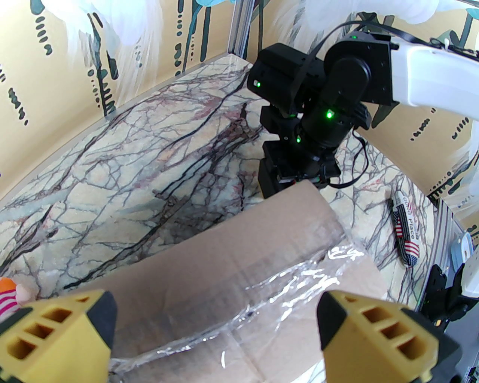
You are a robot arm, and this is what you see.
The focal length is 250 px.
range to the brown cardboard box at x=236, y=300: 15cm
